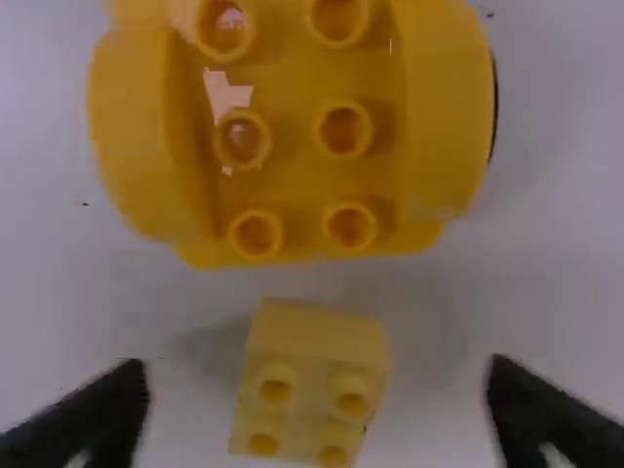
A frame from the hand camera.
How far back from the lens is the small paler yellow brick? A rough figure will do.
0.08 m
